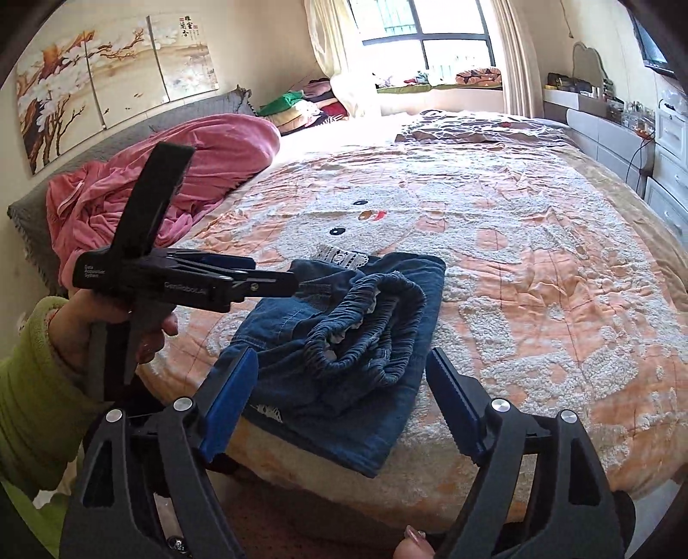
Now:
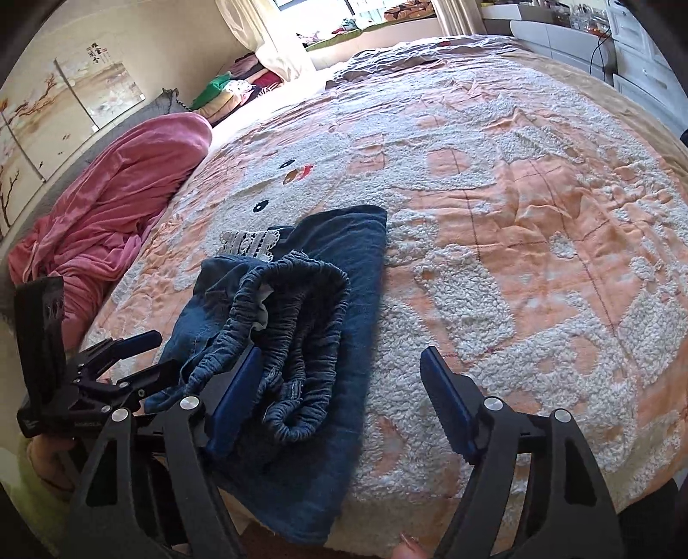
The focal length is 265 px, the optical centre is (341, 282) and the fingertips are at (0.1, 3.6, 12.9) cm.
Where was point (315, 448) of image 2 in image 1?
[388, 398]
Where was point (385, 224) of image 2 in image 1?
[444, 273]
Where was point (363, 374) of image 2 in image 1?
[424, 357]
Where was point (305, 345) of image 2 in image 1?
[392, 331]
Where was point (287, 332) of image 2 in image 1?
[386, 319]
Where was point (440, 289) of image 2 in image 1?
[474, 321]
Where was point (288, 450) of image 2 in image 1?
[367, 397]
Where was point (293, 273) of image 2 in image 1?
[396, 285]
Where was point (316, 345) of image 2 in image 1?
[400, 332]
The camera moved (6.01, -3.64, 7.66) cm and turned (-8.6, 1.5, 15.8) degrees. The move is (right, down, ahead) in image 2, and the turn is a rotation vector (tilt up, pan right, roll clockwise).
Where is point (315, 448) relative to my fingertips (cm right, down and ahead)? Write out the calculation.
In image 1: (388, 398)
Lens distortion: too large to triangulate
Depth by eye ≈ 11.3 cm
Right of the camera ≈ -1.3 cm
Down from the camera ≈ 8.3 cm
From the fingertips = (right, down, depth) - fingertips = (-1.3, 8.3, 11.3) - (0.1, 3.6, 12.9) = (-1.4, 4.7, -1.6) cm
Between the fingers? no
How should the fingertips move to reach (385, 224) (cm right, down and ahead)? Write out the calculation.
In image 1: (444, 273)
Lens distortion: too large to triangulate
Depth by eye ≈ 19.5 cm
Right of the camera = (x - centre x) · depth / focal length = (385 - 341) · 19.5 / 265 = 3.2 cm
Down from the camera = (y - centre y) · depth / focal length = (224 - 282) · 19.5 / 265 = -4.3 cm
From the fingertips = (right, down, depth) - fingertips = (3.2, -4.3, 19.5) - (0.1, 3.6, 12.9) = (3.1, -7.9, 6.6) cm
Between the fingers? no
